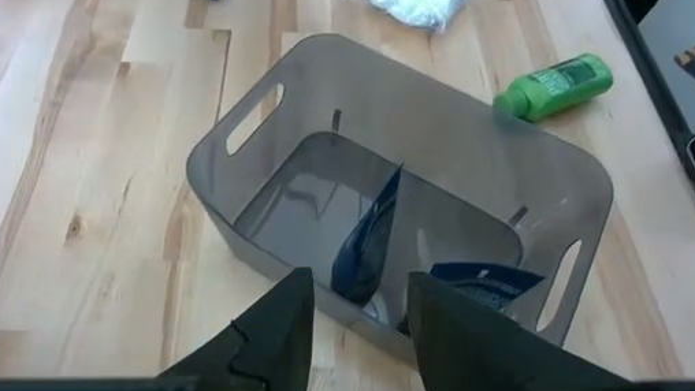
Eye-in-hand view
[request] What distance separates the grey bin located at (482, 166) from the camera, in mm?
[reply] 292
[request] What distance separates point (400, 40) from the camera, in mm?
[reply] 401
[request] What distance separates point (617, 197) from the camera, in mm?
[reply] 337
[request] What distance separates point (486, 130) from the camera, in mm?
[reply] 271
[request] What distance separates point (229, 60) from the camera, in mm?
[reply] 369
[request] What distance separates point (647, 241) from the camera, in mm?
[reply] 320
